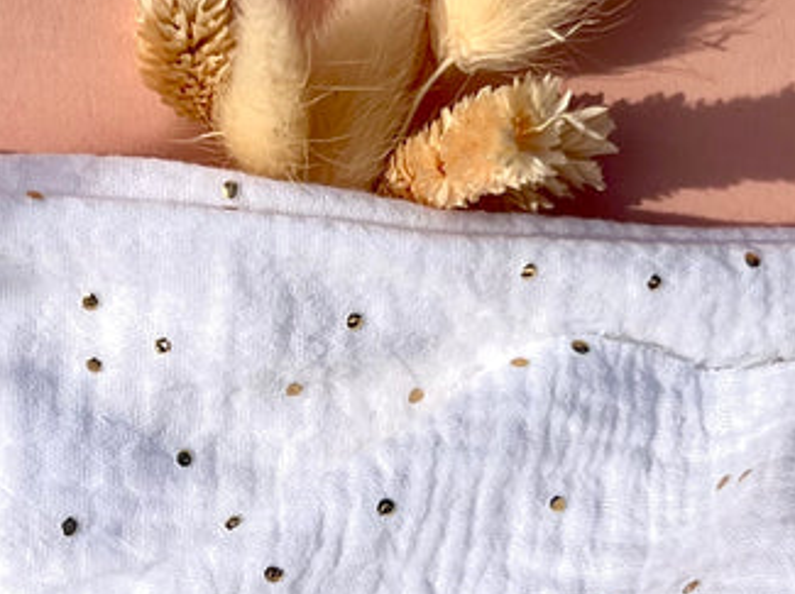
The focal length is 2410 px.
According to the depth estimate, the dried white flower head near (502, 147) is 0.323 m from the camera.
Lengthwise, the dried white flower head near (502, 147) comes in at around 0.032 m.
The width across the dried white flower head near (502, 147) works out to 0.017 m.
